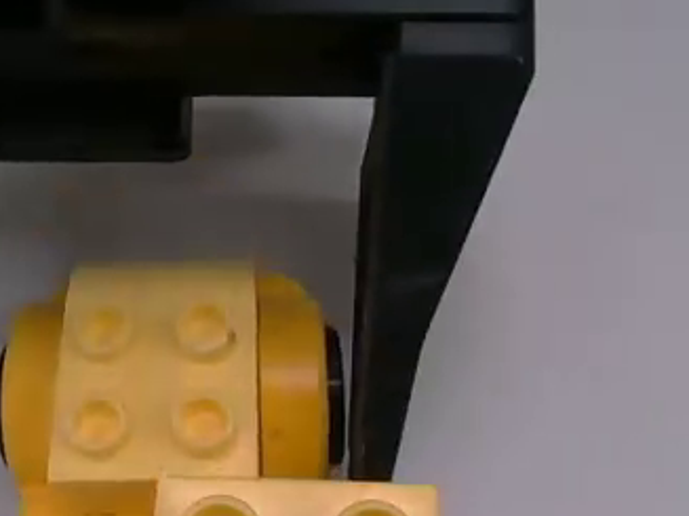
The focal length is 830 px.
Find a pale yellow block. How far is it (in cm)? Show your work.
Location: (154, 390)
Edges: (57, 373), (256, 373)
Span in pixels = 256 - 57 = 199 px
Actual span ≈ 3.1 cm
Distance from the camera = focal length · actual span / span in pixels = 830 · 3.1 / 199 = 12.9 cm
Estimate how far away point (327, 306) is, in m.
0.179
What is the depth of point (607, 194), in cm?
19.3
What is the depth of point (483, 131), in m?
0.113
